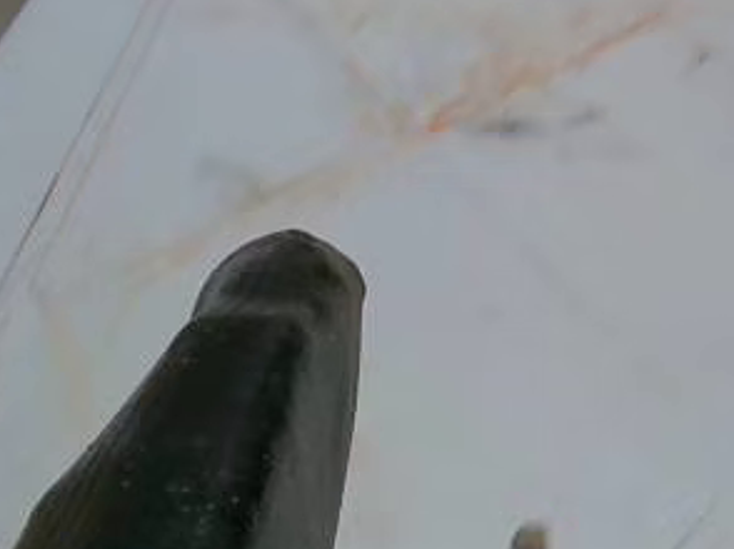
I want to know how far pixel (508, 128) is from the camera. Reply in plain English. Depth: 24.7cm.
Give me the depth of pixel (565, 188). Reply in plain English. Approximately 23.4cm.
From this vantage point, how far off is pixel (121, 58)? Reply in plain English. 24.5cm or so.
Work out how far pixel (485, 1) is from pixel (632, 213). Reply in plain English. Approximately 9.1cm.
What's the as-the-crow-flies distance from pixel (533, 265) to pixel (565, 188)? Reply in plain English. It's about 3.0cm.
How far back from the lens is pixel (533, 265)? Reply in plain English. 21.4cm or so.
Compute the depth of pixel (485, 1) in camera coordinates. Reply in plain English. 28.9cm or so.
